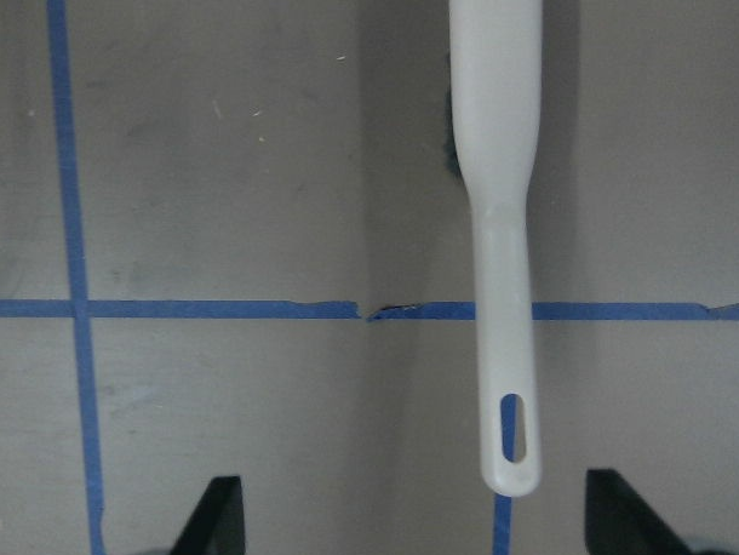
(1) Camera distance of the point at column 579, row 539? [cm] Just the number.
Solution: 32.8
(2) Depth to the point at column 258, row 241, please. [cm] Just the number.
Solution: 30.4
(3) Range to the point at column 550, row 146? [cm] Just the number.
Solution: 29.5
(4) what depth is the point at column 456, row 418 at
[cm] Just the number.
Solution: 31.8
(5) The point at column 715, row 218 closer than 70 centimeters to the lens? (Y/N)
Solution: Y.
